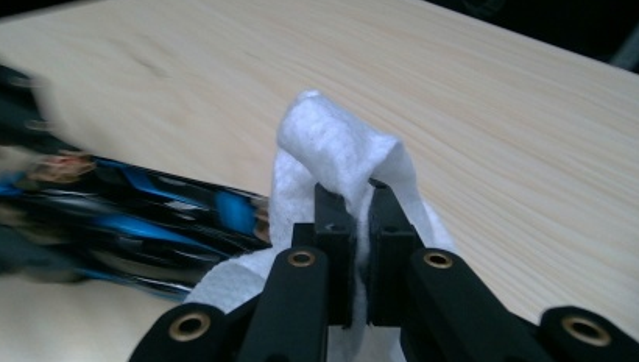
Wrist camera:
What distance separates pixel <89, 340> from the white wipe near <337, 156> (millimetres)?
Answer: 141
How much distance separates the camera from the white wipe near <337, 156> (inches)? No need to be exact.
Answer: 4
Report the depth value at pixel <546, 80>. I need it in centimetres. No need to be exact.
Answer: 31
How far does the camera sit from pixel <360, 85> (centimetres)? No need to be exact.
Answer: 29
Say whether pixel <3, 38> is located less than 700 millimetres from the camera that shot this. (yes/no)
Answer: yes
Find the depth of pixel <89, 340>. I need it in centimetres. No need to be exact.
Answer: 15
